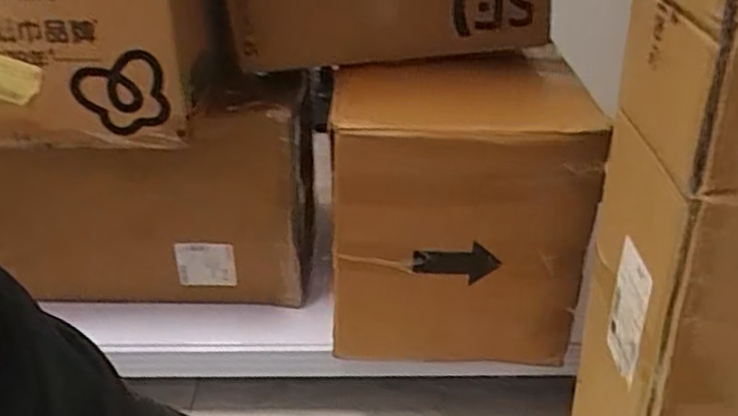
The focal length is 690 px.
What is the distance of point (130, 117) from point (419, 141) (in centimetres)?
31.7

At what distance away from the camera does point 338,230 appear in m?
0.798

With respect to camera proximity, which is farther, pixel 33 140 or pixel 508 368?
pixel 508 368

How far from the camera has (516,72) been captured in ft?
2.864

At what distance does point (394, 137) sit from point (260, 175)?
0.684ft

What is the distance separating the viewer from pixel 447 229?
2.626ft

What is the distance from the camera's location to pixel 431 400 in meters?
1.031

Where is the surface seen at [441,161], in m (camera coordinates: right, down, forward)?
(0.080, -0.051, 0.763)

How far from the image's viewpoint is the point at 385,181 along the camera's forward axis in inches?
30.73

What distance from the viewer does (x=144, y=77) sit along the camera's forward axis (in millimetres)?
736

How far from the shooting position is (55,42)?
72.1cm

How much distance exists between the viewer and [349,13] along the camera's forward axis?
109.2 centimetres

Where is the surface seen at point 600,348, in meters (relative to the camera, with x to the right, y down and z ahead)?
(0.255, 0.155, 0.762)

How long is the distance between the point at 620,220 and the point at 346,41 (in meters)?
0.585

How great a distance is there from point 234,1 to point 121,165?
10.21 inches

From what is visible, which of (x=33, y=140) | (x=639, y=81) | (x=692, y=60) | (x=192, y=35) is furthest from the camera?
(x=192, y=35)

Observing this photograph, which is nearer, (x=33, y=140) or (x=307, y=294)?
(x=33, y=140)

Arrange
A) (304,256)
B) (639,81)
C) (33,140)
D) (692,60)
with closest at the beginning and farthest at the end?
1. (692,60)
2. (639,81)
3. (33,140)
4. (304,256)

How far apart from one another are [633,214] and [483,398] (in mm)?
399

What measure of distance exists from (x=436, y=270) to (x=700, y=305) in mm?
343

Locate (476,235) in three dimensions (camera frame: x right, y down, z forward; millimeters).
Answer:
(124, 31, 801)

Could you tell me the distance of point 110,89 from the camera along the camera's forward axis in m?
0.744

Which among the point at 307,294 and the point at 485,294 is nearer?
the point at 485,294
